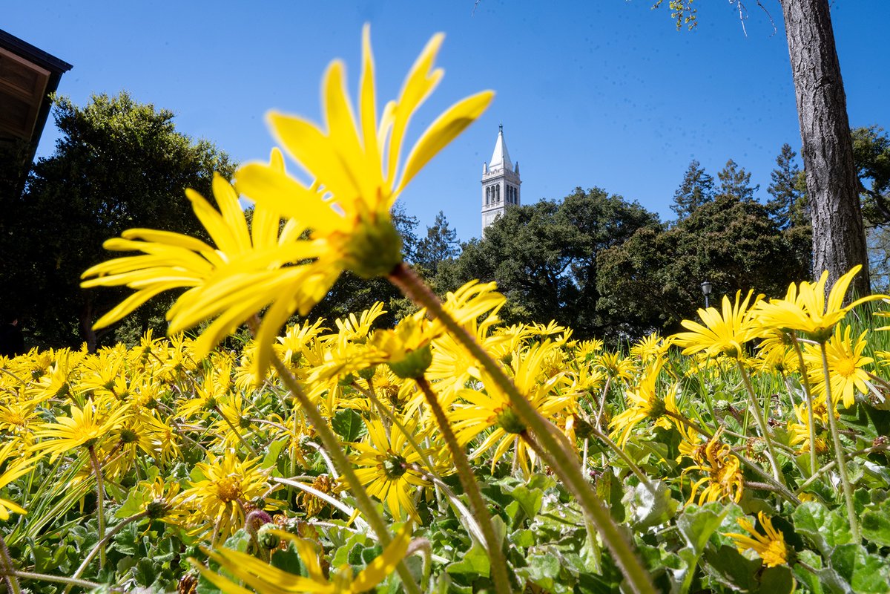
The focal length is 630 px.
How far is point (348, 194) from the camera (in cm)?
11.7
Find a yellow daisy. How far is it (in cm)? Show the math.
Position in the image: (810, 307)
Edges: (758, 321), (882, 295)
Apparent size = sqrt((882 - 758)**2 + (321 - 295)**2) = 127 px
Physical size ~ 5.1 cm
Depth = focal length * physical size / apparent size = 630 * 5.1 / 127 = 25.3 cm
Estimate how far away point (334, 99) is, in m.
0.109
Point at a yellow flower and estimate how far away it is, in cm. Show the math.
Position in the image: (352, 171)
Edges: (259, 339), (437, 35)
Apparent size = sqrt((437 - 259)**2 + (339 - 35)**2) = 352 px
Physical size ~ 6.4 cm
Depth = focal length * physical size / apparent size = 630 * 6.4 / 352 = 11.5 cm
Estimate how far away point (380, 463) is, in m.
0.236
